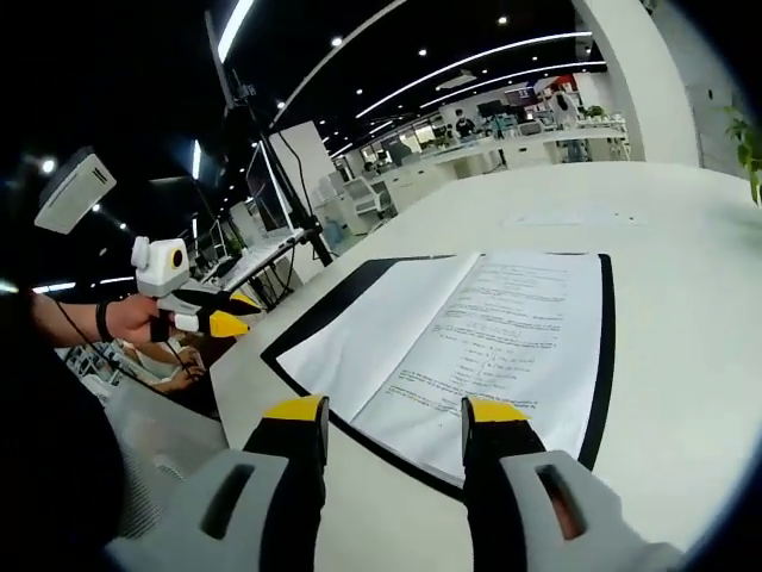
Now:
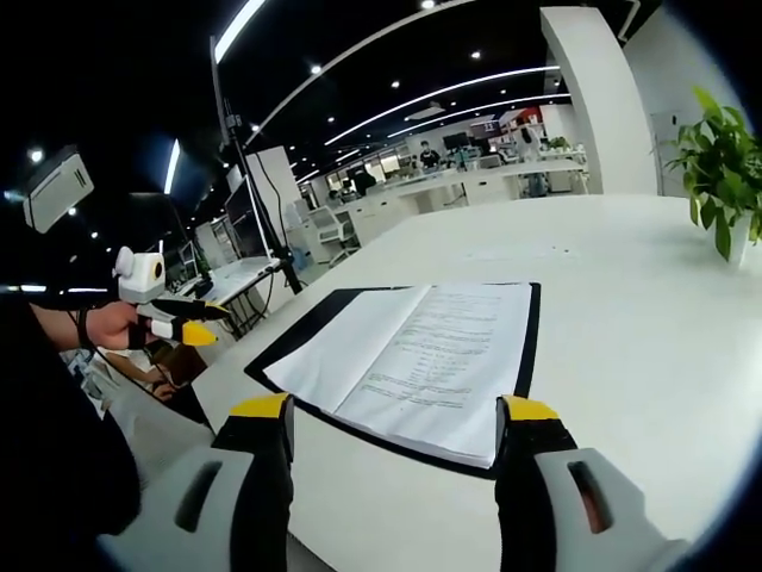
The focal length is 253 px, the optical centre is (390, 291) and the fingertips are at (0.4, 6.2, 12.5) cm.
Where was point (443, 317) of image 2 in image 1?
[498, 294]
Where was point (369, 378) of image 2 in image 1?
[400, 376]
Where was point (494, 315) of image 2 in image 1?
[562, 293]
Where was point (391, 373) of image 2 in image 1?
[428, 372]
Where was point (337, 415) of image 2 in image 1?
[356, 425]
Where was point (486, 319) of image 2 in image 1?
[552, 299]
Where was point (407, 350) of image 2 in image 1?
[452, 340]
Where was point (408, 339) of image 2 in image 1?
[453, 323]
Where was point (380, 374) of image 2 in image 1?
[414, 373]
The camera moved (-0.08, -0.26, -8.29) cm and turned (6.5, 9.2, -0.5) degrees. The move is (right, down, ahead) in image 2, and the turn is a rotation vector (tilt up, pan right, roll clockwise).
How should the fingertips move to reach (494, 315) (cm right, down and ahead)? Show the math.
In image 1: (562, 293)
Lens distortion: too large to triangulate
Depth ~ 33.6 cm
Right of the camera ~ 14.7 cm
Down from the camera ~ 3.4 cm
Offset = (right, down, depth) - fingertips = (14.7, 3.4, 33.6) - (0.4, 6.2, 12.5) = (14.3, -2.8, 21.1) cm
Between the fingers? no
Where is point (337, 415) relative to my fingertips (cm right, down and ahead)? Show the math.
In image 1: (356, 425)
Lens distortion: large, but it has little effect on this depth
Without the rotation = (356, 425) rotated by (-6.5, -9.2, 0.5) degrees = (308, 470)
Parallax in y = 470 - 415 = 55 px
Pixels from centre = 470 - 291 = 179 px
Depth = (focal length * move down - pixels from centre * move ahead) / parallax = (253 * (-0.26) - 179 * (-8.29)) / 55 = (-65.78 - (-1483.91)) / 55 = 1418.13 / 55 = 25.8 cm
Right of the camera ~ -6.0 cm
Down from the camera ~ 14.1 cm
Offset = (right, down, depth) - fingertips = (-6.0, 14.1, 25.8) - (0.4, 6.2, 12.5) = (-6.4, 7.9, 13.3) cm
Between the fingers? no
